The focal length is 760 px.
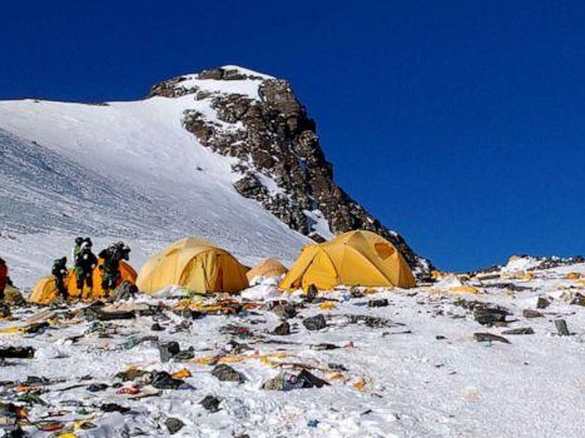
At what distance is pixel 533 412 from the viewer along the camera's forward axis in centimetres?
899

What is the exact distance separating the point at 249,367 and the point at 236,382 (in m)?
0.72

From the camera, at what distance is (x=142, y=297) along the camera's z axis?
2185 cm

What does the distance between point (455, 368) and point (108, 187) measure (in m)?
58.6

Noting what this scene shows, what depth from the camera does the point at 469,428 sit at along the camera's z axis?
8.45 meters

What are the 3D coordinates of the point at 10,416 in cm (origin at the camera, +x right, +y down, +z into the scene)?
(-317, 222, 851)

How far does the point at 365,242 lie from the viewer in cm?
2281

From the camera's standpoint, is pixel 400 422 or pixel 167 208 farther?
pixel 167 208

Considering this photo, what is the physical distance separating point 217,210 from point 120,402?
65.4 metres

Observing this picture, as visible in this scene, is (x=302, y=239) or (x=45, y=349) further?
(x=302, y=239)

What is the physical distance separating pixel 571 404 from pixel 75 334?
903cm

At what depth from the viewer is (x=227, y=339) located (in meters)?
13.5

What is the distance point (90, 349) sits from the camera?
12916 millimetres

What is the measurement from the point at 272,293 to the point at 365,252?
3.04 m

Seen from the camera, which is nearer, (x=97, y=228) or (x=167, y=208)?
(x=97, y=228)

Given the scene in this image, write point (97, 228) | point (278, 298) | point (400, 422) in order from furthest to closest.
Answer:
point (97, 228), point (278, 298), point (400, 422)

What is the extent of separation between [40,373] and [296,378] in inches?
157

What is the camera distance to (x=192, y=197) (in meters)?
75.9

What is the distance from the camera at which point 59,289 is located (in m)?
22.9

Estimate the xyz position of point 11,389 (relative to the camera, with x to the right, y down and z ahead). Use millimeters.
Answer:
(-3712, 2258, 9990)

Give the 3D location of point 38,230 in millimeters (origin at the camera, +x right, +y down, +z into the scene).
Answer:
(-15350, 723, 45276)

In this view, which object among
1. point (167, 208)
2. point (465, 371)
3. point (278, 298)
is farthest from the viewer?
point (167, 208)

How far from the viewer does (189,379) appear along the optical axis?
10308mm
